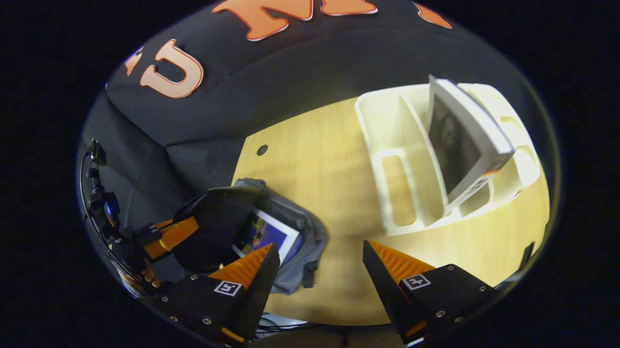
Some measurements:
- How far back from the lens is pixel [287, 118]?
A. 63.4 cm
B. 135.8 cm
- A
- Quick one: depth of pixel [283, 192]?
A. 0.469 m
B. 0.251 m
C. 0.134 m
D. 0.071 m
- A
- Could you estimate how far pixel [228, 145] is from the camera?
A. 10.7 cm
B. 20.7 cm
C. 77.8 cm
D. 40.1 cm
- C
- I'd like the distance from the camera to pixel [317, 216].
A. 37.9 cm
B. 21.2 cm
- A
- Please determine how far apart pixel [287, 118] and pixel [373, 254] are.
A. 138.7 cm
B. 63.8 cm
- B
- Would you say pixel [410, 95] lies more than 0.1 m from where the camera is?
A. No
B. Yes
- B
